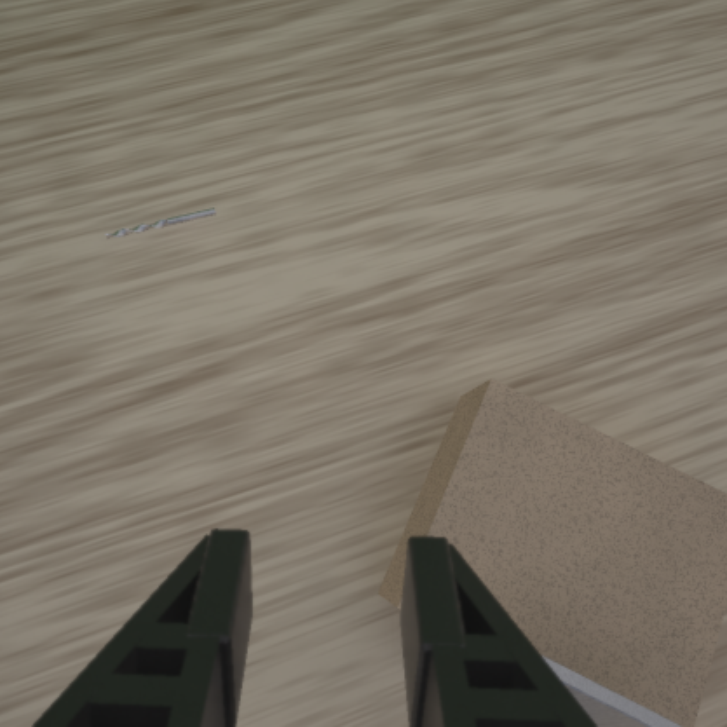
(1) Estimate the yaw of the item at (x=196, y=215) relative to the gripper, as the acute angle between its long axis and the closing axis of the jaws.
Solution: 19 degrees
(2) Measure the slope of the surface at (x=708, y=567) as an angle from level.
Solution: 0 degrees
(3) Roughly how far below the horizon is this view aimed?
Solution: 76 degrees
